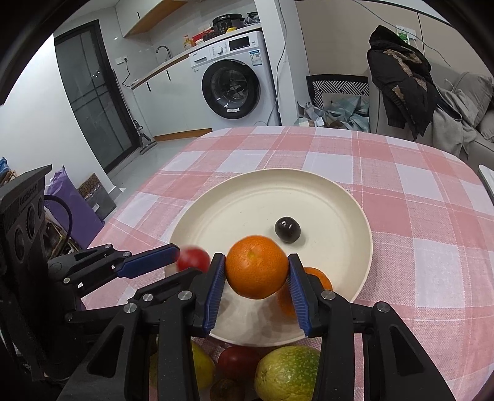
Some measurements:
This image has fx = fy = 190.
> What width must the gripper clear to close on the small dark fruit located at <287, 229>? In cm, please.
2.2 centimetres
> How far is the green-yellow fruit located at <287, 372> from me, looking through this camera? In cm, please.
7.3 centimetres
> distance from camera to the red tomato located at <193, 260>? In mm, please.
145 millimetres
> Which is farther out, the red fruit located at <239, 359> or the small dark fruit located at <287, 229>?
the small dark fruit
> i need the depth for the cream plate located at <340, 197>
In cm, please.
18.5 centimetres
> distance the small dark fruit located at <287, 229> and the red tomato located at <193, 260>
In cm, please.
8.7 centimetres
